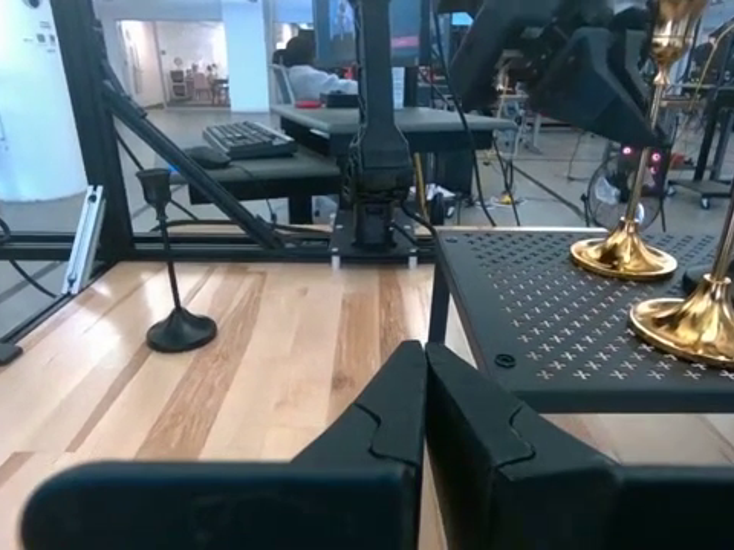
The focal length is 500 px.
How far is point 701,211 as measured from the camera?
336.7 cm

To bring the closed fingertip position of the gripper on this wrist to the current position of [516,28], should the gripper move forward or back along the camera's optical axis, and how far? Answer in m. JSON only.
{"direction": "forward", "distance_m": 0.180}

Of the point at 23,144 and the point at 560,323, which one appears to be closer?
the point at 560,323

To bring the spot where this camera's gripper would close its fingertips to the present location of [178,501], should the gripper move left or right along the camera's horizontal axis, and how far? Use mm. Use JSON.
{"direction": "left", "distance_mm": 26}

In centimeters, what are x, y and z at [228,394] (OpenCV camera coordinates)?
(-11.4, 9.9, 41.2)

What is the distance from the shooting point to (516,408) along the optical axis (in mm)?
71

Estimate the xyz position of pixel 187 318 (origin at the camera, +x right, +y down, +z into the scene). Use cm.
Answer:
(-18.0, 4.4, 50.1)

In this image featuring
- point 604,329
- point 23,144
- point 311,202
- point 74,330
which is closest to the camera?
point 604,329

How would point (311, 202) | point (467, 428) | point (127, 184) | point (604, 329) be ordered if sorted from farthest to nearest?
1. point (311, 202)
2. point (127, 184)
3. point (604, 329)
4. point (467, 428)

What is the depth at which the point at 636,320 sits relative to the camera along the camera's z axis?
9.38 inches

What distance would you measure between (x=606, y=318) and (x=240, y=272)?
19.20 inches

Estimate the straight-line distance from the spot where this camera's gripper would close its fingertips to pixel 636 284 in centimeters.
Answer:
23.4

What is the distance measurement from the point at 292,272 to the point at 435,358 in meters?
0.566

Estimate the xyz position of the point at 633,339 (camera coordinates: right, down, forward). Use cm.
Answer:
(12.6, 3.1, 23.2)

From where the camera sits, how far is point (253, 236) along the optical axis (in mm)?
673

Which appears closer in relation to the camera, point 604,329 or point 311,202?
point 604,329

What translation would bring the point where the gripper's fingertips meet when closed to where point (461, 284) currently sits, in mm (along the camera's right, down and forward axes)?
(42, -13, 182)

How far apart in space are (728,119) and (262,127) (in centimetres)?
368.7

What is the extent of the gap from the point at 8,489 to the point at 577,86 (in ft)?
1.436

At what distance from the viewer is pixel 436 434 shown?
8.6cm

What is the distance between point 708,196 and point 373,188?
3.670 m

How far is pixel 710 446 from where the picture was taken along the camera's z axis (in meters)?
0.358

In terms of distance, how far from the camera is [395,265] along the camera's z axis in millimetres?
670

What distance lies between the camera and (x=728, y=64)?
3367mm

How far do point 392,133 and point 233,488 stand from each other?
2.076 feet

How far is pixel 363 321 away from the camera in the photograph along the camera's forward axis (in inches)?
20.90

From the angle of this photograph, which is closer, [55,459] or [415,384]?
[415,384]
